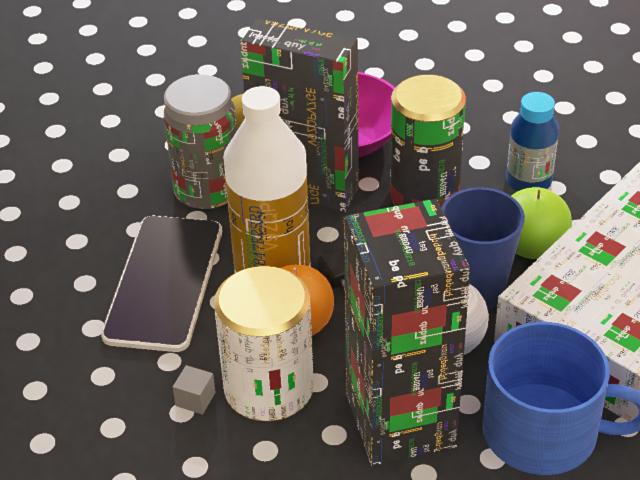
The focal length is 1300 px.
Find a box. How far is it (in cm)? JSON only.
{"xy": [312, 100], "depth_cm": 115.3}
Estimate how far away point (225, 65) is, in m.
1.405
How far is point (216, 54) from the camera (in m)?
1.420
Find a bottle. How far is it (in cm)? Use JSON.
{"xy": [266, 187], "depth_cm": 106.0}
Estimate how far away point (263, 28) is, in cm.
115.0
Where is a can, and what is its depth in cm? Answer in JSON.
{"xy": [426, 139], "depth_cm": 115.4}
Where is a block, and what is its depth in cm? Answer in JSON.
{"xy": [194, 389], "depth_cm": 104.7}
